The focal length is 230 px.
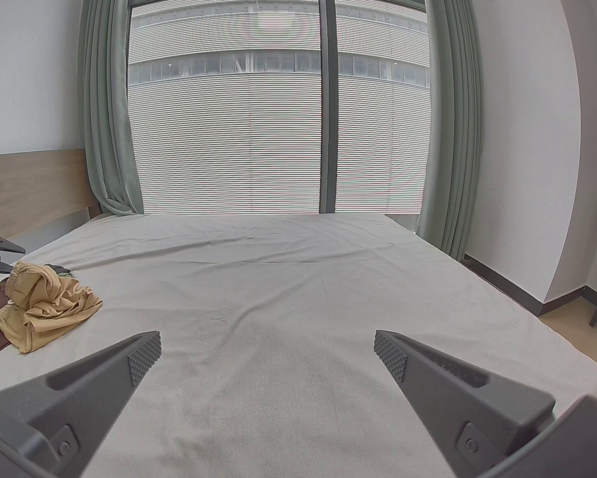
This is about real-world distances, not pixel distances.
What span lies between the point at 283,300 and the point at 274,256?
0.906ft

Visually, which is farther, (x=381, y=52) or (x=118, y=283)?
(x=381, y=52)

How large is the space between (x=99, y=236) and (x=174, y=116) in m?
0.889

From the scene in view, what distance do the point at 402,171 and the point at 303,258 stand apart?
1107 mm

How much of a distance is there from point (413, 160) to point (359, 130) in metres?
0.454

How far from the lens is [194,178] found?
1408 millimetres

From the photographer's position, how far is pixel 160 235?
100.9 cm

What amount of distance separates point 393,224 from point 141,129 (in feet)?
5.650

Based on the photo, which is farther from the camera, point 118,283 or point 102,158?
point 102,158

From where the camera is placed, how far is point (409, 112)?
1.387 metres

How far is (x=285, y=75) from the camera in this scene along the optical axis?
1298 millimetres

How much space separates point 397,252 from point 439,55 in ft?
4.582

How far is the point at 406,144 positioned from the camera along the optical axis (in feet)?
4.795

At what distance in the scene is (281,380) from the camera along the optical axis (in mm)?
386

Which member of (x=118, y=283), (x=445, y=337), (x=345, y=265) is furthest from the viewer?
(x=345, y=265)

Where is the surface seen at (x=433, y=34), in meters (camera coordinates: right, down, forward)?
(0.983, -1.349, 1.114)

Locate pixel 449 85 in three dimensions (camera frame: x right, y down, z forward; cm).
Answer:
(106.1, -99.4, 122.5)

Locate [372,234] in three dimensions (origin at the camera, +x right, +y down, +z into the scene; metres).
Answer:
(0.368, -0.018, 1.145)

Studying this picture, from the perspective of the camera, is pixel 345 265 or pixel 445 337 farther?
pixel 345 265

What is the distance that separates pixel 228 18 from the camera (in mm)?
1090

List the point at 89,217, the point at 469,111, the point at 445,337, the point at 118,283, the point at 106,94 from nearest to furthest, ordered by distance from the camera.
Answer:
the point at 445,337, the point at 118,283, the point at 106,94, the point at 89,217, the point at 469,111

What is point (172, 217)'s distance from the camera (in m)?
1.312

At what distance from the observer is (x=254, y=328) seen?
510mm
